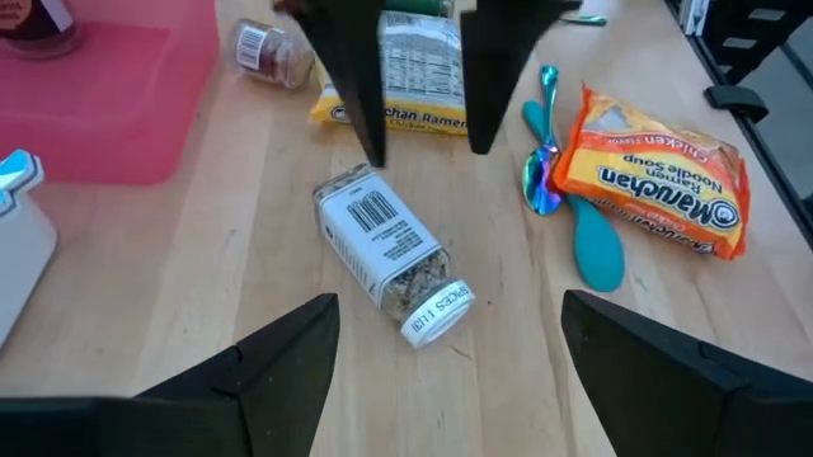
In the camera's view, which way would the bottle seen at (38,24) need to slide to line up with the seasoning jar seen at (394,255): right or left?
Right
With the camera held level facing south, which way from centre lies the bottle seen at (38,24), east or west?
East
